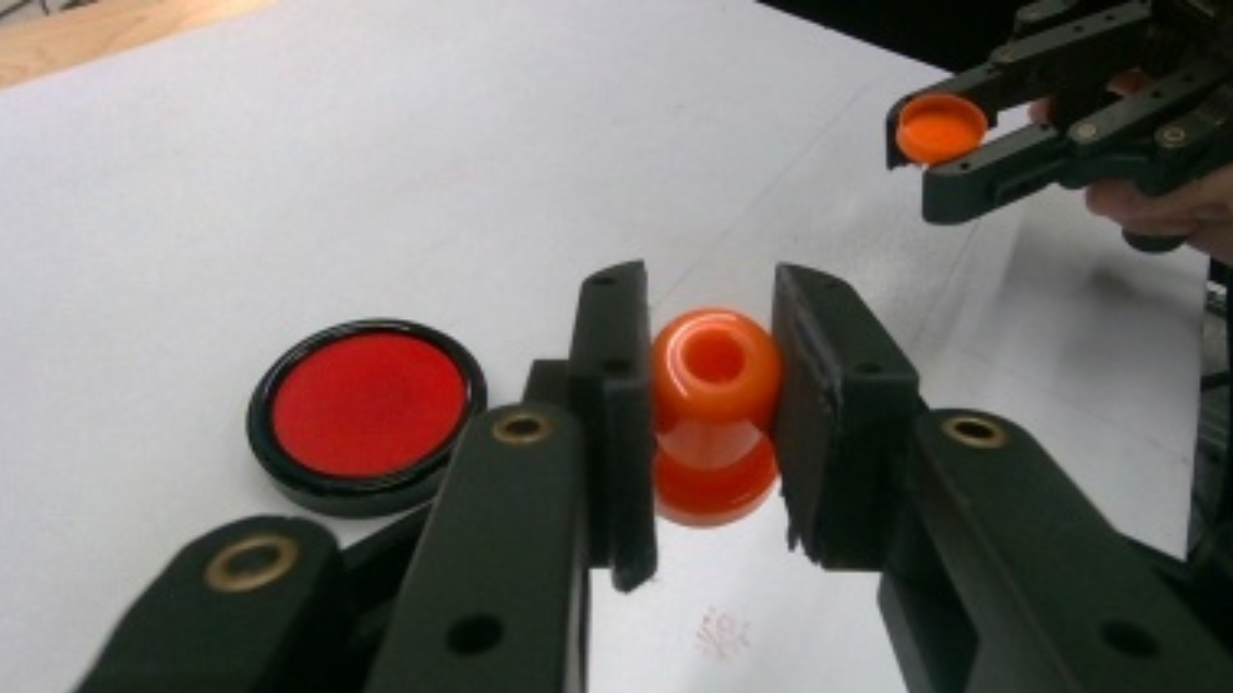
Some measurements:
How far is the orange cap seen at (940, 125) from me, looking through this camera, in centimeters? 22.9 centimeters
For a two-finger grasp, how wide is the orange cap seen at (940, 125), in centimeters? 2.8 centimeters
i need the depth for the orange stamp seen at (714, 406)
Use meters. 0.098 meters
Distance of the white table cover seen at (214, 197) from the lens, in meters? 0.283 meters
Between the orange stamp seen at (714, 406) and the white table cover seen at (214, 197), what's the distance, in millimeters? 274 millimeters
